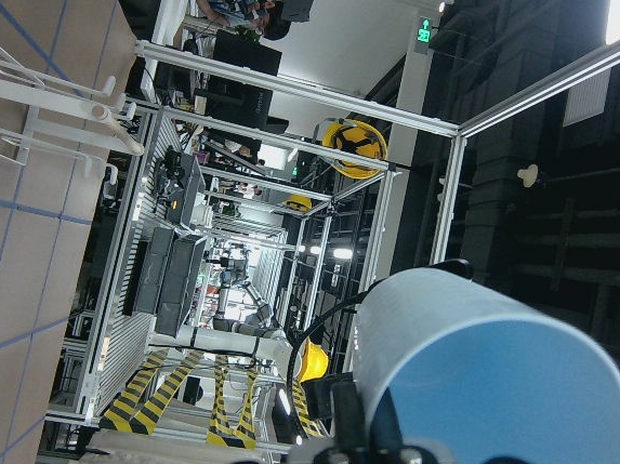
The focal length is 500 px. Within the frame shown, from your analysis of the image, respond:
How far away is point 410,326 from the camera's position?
14.8 cm

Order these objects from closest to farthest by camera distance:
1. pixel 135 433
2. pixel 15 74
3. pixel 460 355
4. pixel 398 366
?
pixel 398 366 → pixel 460 355 → pixel 15 74 → pixel 135 433

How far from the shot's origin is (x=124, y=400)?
7.069ft

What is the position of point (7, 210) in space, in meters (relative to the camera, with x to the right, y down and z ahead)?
(-0.472, -0.034, 0.792)

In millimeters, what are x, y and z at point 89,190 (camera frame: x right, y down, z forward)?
(-520, -97, 1195)

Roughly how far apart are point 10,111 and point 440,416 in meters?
0.754

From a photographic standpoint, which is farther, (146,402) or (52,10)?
(146,402)

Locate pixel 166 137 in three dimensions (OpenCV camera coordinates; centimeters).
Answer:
(-58.9, -38.6, 207.3)

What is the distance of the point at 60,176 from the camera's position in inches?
38.72

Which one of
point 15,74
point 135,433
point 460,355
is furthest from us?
point 135,433

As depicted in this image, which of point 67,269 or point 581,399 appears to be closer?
point 581,399

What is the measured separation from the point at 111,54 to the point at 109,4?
11.7 centimetres

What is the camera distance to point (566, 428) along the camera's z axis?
16.5 centimetres

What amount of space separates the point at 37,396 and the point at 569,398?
1243mm

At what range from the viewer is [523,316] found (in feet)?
0.440

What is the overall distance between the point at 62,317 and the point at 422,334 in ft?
4.049

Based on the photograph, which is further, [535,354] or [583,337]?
[535,354]

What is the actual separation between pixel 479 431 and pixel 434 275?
0.206 feet

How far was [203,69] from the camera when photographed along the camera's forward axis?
129.7 centimetres

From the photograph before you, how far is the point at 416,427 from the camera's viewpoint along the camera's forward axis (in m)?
0.202

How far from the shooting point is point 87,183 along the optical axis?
1.163 metres

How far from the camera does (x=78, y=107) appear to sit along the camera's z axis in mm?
572

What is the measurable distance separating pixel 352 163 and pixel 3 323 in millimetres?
1398
